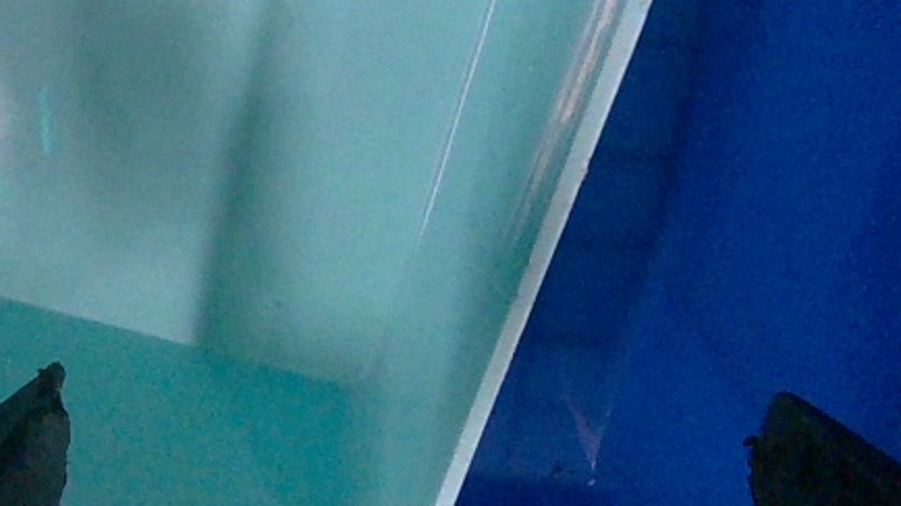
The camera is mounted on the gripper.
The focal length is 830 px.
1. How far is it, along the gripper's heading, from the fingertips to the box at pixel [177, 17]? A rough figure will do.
14 centimeters
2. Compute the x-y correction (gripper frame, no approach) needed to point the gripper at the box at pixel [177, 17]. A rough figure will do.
5 centimeters left / 1 centimeter up
